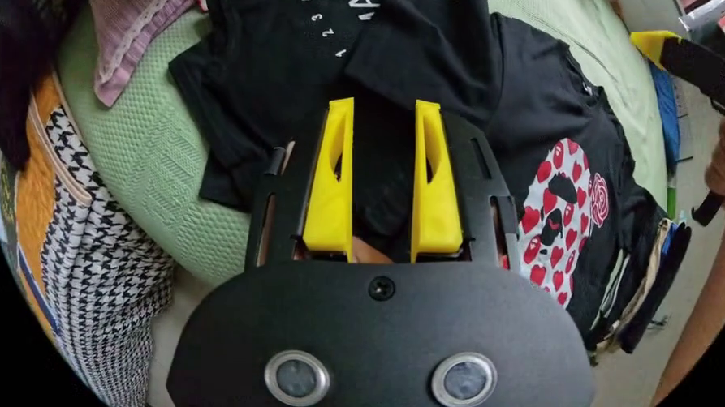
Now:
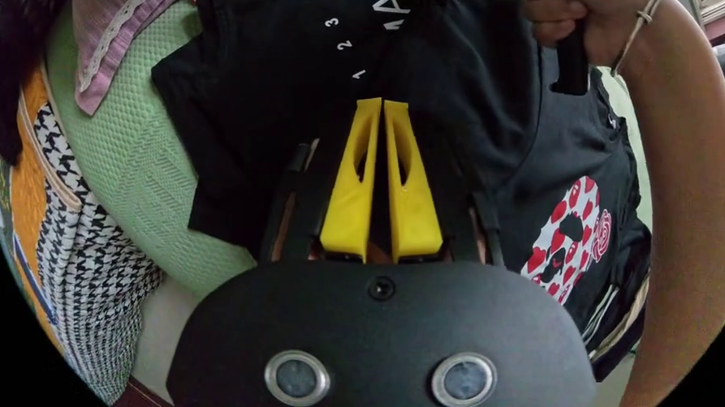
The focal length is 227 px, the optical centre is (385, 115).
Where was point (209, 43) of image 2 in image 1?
[219, 38]
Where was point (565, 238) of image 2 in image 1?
[558, 199]
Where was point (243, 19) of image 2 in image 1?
[246, 19]
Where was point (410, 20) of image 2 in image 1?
[379, 11]
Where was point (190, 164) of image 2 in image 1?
[202, 139]
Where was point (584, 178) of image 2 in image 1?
[565, 140]
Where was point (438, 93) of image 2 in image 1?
[408, 64]
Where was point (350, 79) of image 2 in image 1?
[334, 57]
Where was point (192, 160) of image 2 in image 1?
[203, 136]
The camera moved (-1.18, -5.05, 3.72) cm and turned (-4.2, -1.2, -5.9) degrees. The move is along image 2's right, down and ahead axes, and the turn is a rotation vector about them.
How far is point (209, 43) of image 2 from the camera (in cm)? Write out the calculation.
Match in image 1: (219, 38)
Lens distortion: too large to triangulate
Depth by eye ≈ 15.8 cm
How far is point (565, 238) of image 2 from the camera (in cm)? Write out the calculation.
Match in image 1: (558, 199)
Lens distortion: too large to triangulate
Depth by eye ≈ 24.9 cm
